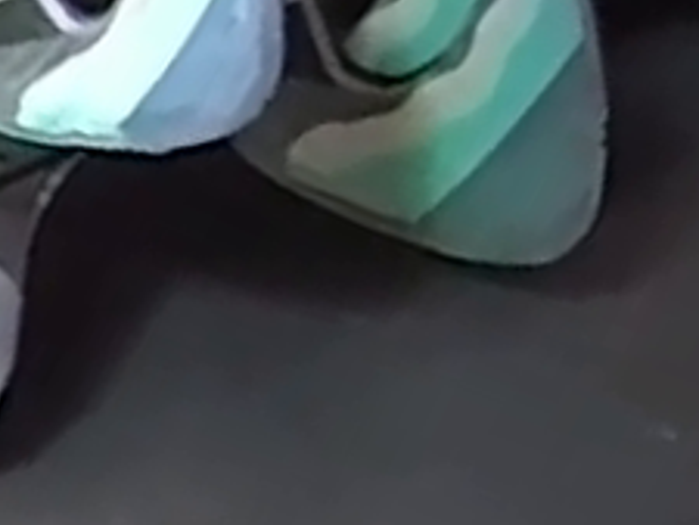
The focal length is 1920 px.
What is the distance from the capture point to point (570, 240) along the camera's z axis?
661mm

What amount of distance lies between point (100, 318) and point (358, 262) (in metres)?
0.10

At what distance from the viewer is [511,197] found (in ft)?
2.20

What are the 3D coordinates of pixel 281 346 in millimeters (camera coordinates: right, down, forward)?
(-24, 29, 678)

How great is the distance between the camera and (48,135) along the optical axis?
69.7 centimetres

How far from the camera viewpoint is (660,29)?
79.0 centimetres

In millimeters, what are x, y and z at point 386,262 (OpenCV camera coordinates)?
(14, 0, 716)

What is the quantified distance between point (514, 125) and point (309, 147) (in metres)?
0.09

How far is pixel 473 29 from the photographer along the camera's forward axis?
2.266ft

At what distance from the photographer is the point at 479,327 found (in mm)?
675

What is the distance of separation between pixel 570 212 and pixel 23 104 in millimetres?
203

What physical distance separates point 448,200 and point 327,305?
58mm

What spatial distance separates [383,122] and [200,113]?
0.279 feet

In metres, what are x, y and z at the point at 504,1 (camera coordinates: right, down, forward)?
(0.055, -0.092, 0.678)

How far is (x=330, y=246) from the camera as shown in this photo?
72.0 cm

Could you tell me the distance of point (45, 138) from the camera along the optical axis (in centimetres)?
69.7

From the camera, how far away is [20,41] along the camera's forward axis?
0.74 m
